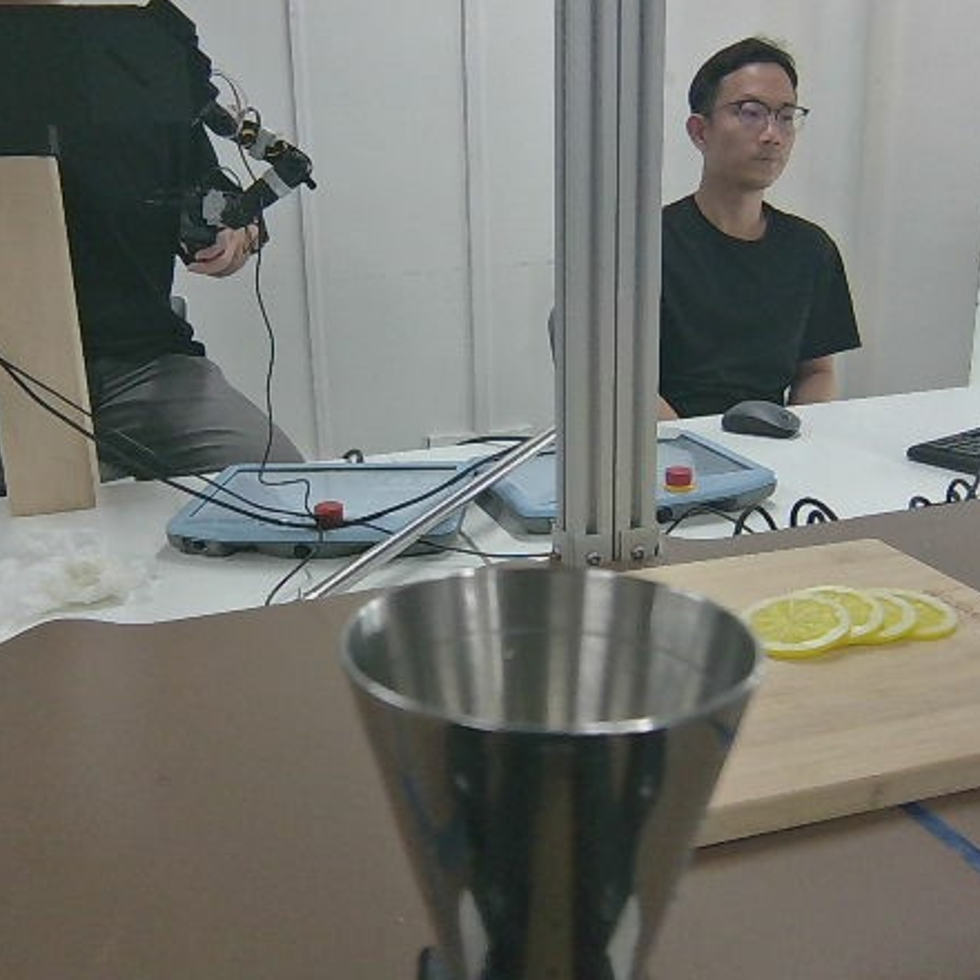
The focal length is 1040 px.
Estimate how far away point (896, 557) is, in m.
0.658
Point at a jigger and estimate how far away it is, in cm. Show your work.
Pixel: (542, 811)
Endpoints: (381, 772), (718, 772)
Apparent size = 718 - 381 = 337 px
Physical size ~ 6.6 cm
Depth = focal length * physical size / apparent size = 1040 * 6.6 / 337 = 20.4 cm
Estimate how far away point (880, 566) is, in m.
0.641
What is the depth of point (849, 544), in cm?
68.2
